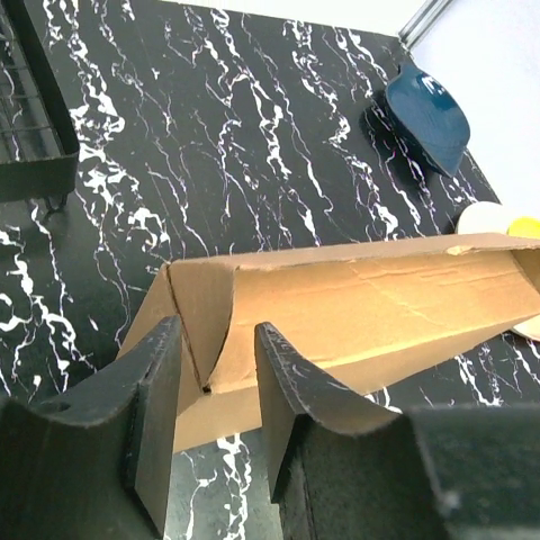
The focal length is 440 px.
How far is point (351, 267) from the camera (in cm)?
22.9
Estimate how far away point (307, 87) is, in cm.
60.6
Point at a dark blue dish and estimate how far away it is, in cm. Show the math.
Location: (431, 118)
Edges: (392, 80), (462, 153)
Size in the image = √((462 − 392)² + (153 − 80)²) = 101 px
Physical size ≈ 15.0 cm
Distance from the camera = focal length × physical size ÷ size in the image = 440 × 15.0 ÷ 101 = 65.3 cm
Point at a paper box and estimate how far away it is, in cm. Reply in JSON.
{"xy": [378, 312], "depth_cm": 22.3}
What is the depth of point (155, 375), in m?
0.091
